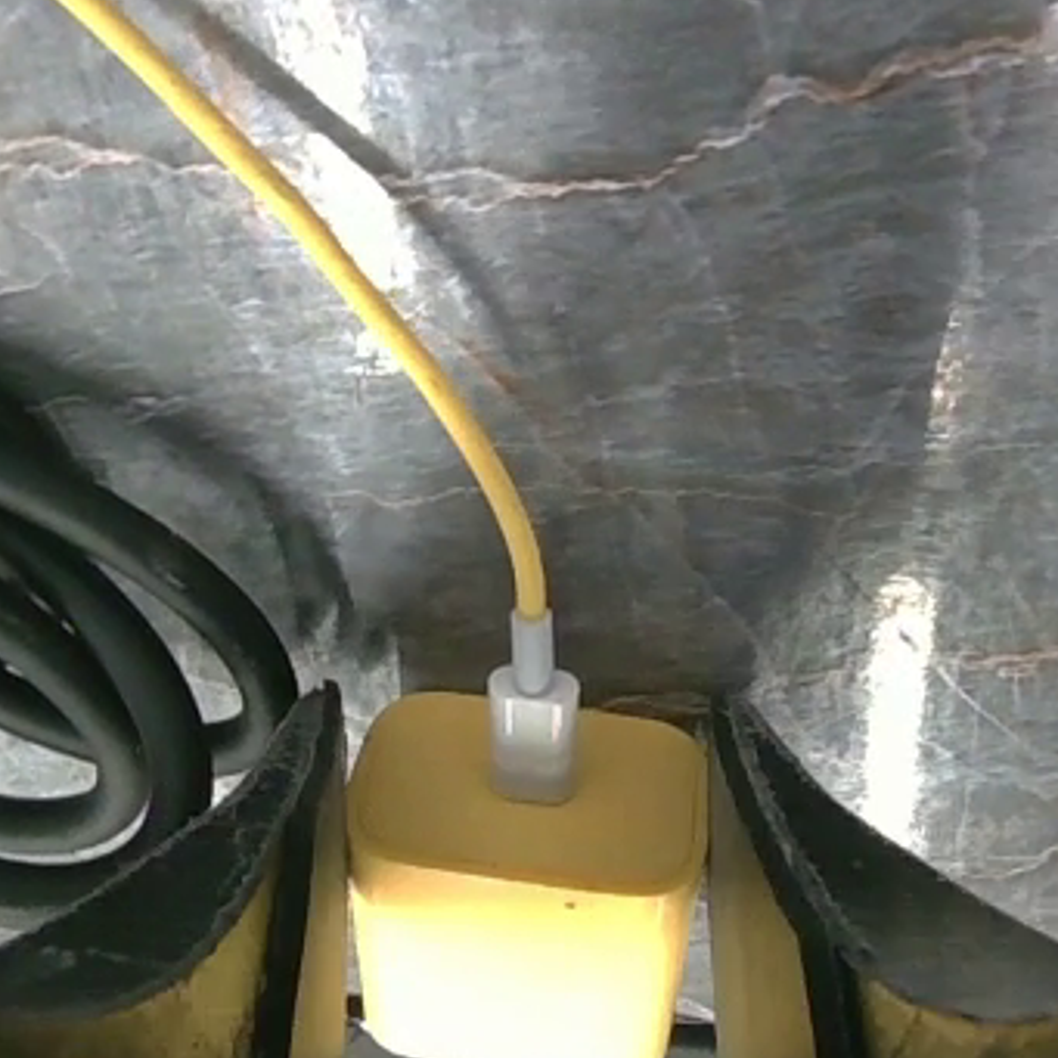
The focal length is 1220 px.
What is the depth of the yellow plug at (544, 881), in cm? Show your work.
Actual size ≈ 3.8 cm
Edges: (352, 857), (694, 900)
Size in the image = √((694 − 352)² + (900 − 857)²) = 345 px
Distance from the camera = focal length × actual size / size in the image = 1220 × 3.8 / 345 = 13.4 cm
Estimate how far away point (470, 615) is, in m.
0.15
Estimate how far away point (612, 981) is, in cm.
14.0
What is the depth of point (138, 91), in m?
0.11
